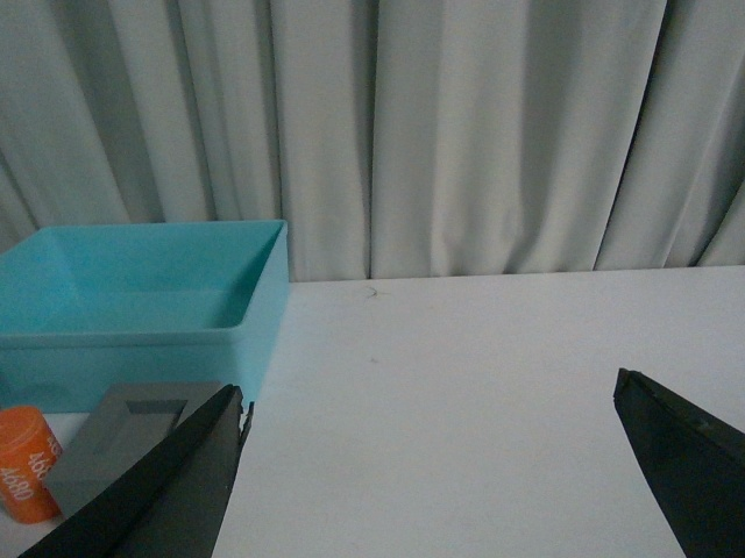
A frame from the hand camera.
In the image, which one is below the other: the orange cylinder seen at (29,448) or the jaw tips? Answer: the orange cylinder seen at (29,448)
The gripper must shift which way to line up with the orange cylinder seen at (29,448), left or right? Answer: left
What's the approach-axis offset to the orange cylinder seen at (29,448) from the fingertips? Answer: 15.0 centimeters
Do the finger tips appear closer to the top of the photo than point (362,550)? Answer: yes
